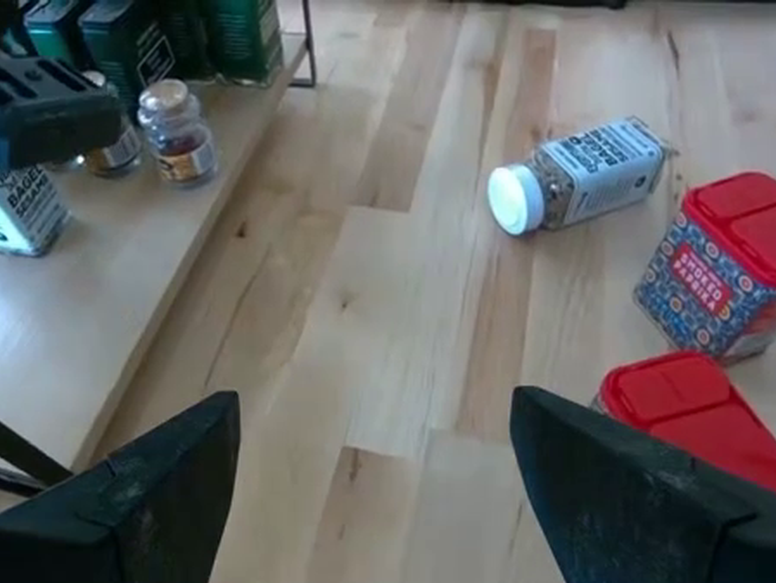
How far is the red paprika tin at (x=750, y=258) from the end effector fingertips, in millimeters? 242 mm
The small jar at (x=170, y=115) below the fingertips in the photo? Nope
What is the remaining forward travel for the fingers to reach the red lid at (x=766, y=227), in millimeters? 162 mm
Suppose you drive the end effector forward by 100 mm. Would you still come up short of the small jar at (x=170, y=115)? Yep
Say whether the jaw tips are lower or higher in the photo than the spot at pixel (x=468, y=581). Higher
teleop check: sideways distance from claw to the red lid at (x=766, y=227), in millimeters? Right: 199 mm
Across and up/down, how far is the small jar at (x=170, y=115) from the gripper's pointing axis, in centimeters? Left: 9.9 cm; up: 5.5 cm
